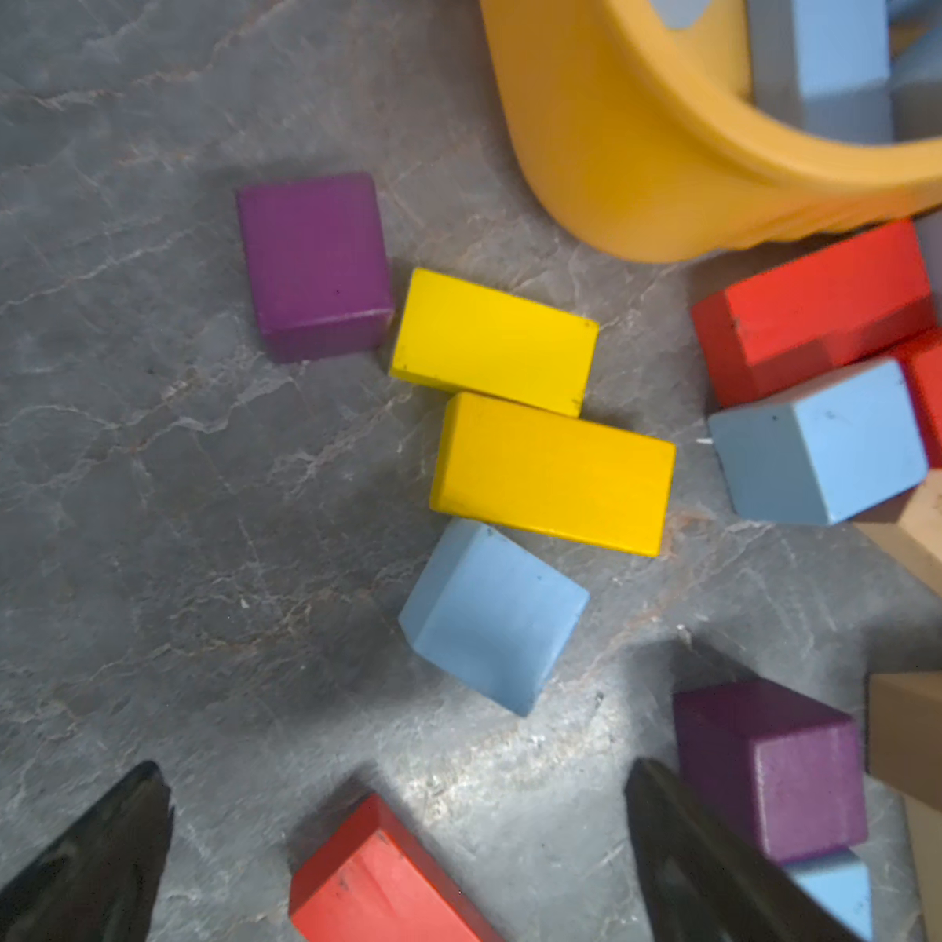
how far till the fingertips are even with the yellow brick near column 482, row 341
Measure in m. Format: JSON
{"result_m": 0.069}
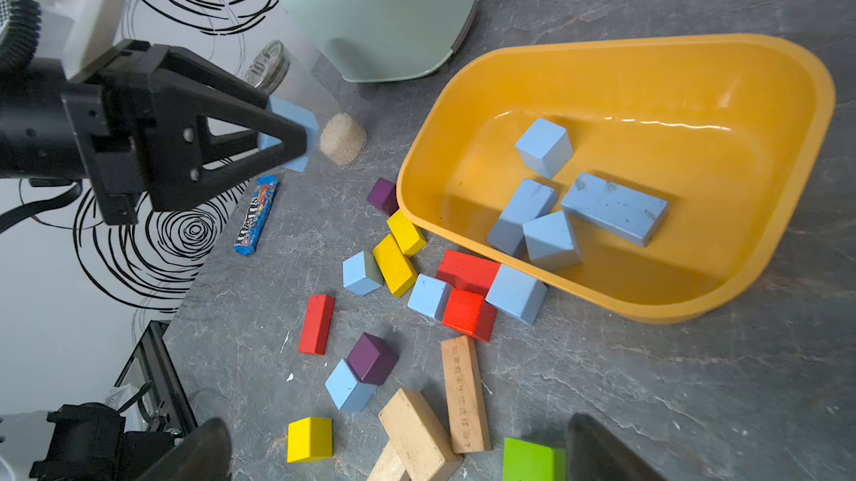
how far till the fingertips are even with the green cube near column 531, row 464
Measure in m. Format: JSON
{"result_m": 0.066}
